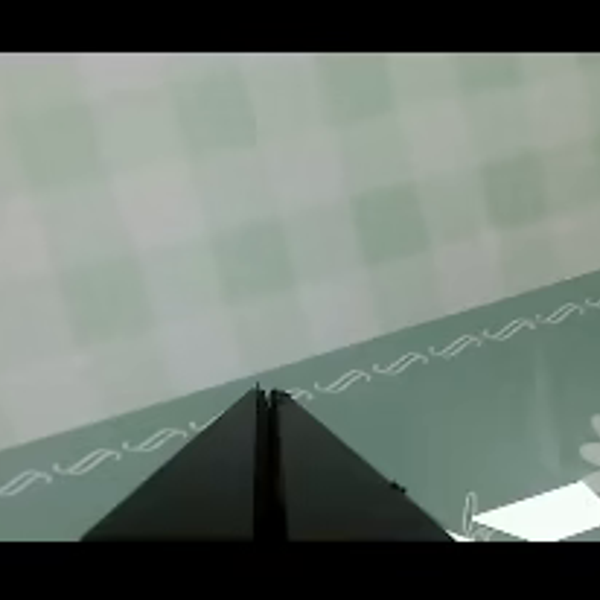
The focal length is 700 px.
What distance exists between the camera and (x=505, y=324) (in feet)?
1.36

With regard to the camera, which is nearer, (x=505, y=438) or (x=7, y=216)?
(x=7, y=216)

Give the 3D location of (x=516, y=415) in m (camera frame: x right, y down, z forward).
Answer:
(0.129, 0.069, 0.419)

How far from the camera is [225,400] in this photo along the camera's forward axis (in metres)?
0.37

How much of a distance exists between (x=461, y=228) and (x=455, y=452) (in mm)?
130

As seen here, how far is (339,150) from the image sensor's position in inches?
14.90

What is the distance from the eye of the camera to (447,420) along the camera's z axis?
0.41 m

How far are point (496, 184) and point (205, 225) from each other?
0.564ft

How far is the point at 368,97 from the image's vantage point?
0.38m

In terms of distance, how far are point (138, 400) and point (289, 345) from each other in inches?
3.31

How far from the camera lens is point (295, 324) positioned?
1.232ft

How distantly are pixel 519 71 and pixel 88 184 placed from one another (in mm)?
252

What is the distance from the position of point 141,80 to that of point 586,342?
300mm

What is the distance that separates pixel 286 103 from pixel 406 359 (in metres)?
0.15

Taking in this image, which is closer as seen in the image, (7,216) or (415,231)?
(7,216)

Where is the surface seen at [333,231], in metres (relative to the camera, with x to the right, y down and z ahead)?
(0.018, -0.037, 0.379)

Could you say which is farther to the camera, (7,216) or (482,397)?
(482,397)

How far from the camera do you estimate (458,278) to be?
0.40 meters

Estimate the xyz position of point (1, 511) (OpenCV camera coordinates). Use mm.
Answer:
(-146, 104, 337)

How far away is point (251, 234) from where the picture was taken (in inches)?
14.41

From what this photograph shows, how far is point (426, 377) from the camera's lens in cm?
40.0
